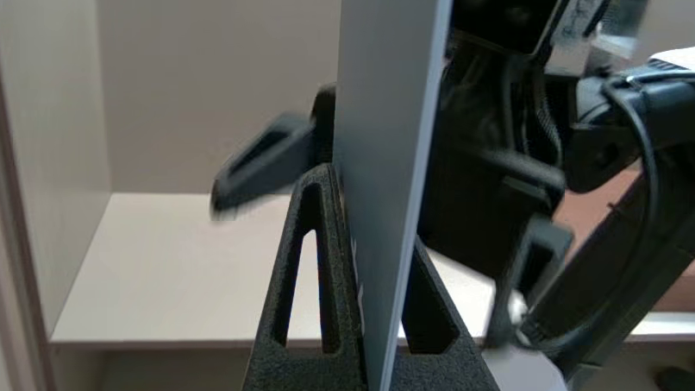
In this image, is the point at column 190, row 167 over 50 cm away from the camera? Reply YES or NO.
YES
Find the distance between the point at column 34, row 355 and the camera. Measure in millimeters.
788 mm
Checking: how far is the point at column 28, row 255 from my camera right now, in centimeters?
73.4 cm
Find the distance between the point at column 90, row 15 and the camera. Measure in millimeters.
1017 mm
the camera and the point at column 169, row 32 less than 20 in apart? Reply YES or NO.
NO
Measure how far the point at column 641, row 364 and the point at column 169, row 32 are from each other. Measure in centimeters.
132.9 cm
